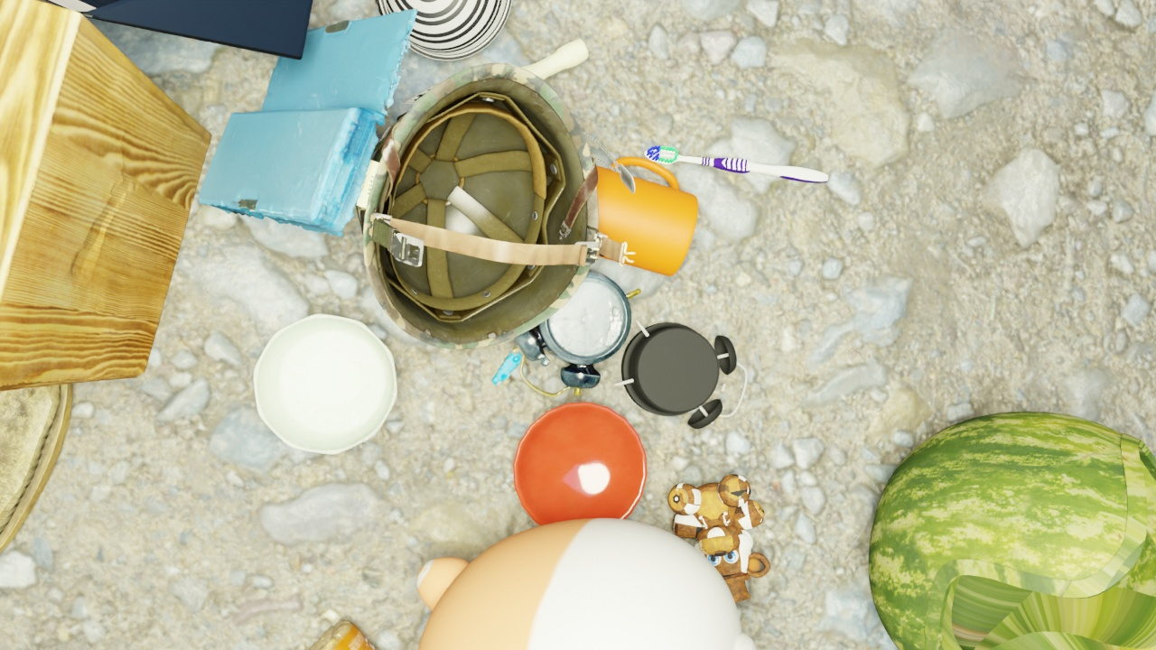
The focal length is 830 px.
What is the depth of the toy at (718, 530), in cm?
76.5
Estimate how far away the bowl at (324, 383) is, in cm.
71.5
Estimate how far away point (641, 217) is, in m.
0.72
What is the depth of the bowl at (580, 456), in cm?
75.9
